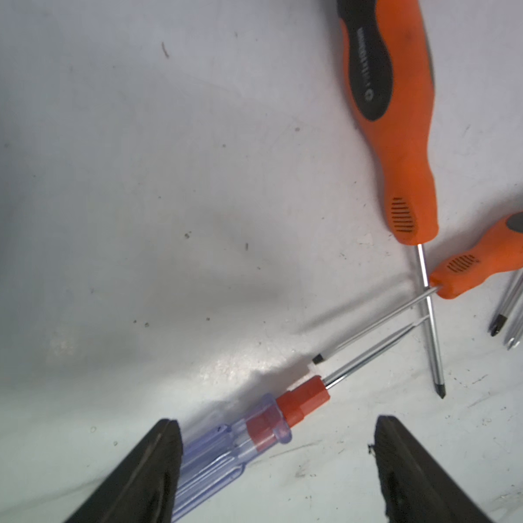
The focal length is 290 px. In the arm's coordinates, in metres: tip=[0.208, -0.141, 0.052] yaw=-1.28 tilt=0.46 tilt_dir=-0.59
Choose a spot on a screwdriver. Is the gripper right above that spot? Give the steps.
Screwdriver: at (218, 454)
Where the gripper would land: (236, 367)
Error right in the image ~ -0.011 m
Error up in the image ~ -0.030 m
Image right, in the arm's axes = (cos(yaw), sin(yaw)) = (cos(-1.28), sin(-1.28)) = (0.287, -0.958)
Image up, in the arm's axes = (-sin(yaw), cos(yaw)) = (0.958, 0.287)
Move = error right * image right + error up * image up = -0.011 * (0.287, -0.958) + (-0.030) * (0.958, 0.287) = (-0.032, 0.002) m
New position = tip + move = (0.208, -0.141) + (-0.032, 0.002) = (0.176, -0.139) m
Length of the move = sqrt((-0.032)**2 + 0.002**2) = 0.032 m
Lined up (within 0.02 m)? 0.032 >= 0.02, so no
